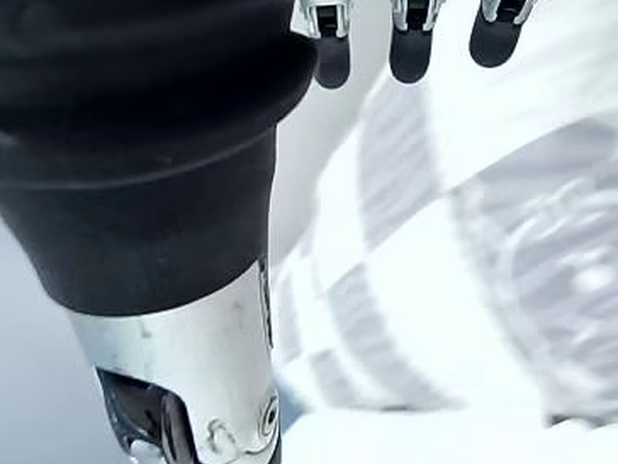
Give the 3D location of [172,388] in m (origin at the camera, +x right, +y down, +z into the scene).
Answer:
(-0.021, 0.024, 0.084)

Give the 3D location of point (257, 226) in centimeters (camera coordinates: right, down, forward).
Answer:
(-0.8, -0.1, 7.9)

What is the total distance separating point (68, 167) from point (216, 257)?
0.96 inches

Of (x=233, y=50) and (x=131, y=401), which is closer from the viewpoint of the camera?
(x=233, y=50)

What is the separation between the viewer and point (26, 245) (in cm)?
7.3

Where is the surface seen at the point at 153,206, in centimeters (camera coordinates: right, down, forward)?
(-2.0, -0.3, 6.7)

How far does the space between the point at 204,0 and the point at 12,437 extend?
3.901 feet

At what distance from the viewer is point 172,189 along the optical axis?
6.6 cm

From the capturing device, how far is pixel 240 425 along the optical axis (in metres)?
0.10

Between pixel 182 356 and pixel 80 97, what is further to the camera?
pixel 182 356

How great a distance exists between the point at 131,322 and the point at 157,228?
17mm

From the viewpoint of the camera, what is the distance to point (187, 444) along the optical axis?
89 millimetres

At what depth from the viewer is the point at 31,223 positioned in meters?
0.07

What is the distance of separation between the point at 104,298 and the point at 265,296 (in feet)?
0.10

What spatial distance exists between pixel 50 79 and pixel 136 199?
0.059 ft

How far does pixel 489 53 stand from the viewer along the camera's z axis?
0.18 metres

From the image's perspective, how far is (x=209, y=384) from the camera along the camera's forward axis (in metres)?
0.09

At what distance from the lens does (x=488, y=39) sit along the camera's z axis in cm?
16.8

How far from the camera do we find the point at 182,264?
0.07 meters
